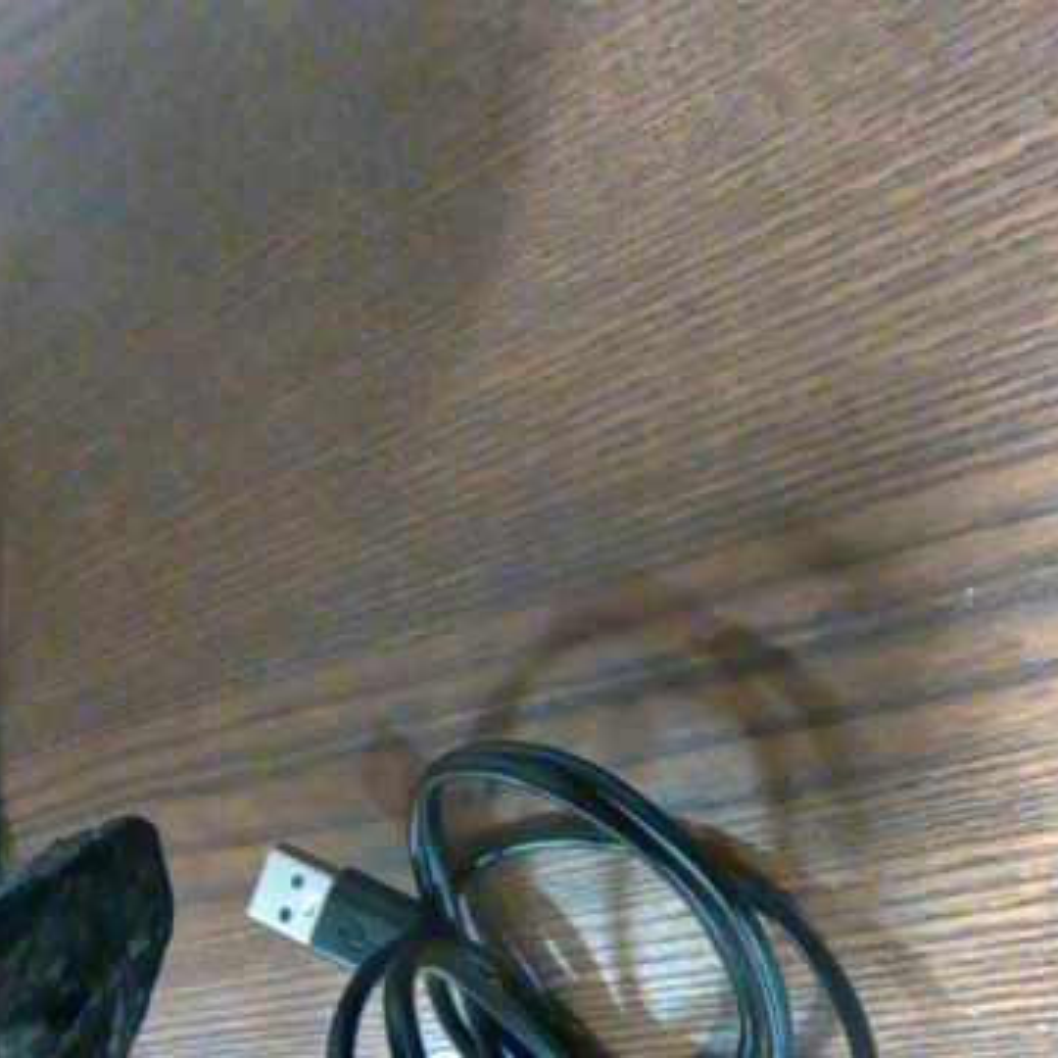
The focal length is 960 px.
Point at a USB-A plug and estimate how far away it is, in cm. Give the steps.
Pixel: (333, 909)
Opposite edges: (315, 946), (353, 870)
Span in pixels = √((353 − 315)² + (946 − 870)²) = 85 px
Actual span ≈ 1.3 cm
Depth = focal length × actual span ÷ span in pixels = 960 × 1.3 ÷ 85 = 14.7 cm
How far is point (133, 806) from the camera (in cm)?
19.2
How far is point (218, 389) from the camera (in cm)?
17.3
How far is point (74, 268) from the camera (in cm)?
18.5
